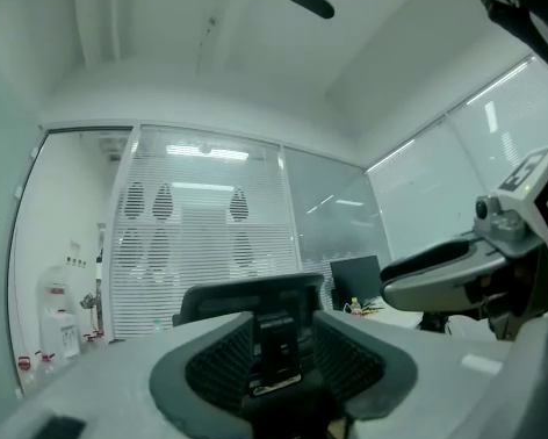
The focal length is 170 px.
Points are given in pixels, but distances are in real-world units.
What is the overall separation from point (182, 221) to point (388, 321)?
152.4 cm

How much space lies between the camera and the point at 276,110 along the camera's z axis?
177.3cm

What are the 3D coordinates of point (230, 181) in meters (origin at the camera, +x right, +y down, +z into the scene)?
(-0.333, -0.289, 1.314)

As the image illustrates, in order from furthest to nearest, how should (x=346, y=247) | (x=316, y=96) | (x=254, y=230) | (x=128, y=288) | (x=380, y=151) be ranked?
(x=316, y=96), (x=380, y=151), (x=346, y=247), (x=254, y=230), (x=128, y=288)

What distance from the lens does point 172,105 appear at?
1.323 m

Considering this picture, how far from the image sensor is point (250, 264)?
3.791 ft

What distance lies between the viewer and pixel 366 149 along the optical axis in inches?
79.32

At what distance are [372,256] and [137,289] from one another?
1835 mm

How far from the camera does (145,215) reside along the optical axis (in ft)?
3.305

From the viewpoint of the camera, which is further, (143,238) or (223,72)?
(223,72)

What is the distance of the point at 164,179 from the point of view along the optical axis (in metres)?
1.128

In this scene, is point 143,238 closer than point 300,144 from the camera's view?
Yes

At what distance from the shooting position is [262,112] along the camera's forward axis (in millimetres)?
1687

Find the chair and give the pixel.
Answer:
[251, 307]

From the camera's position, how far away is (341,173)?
1827 mm

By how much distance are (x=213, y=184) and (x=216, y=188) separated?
0.046 meters

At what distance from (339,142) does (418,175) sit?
1002 mm

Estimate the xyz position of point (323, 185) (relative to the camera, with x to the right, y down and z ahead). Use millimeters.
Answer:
(479, -340, 1656)
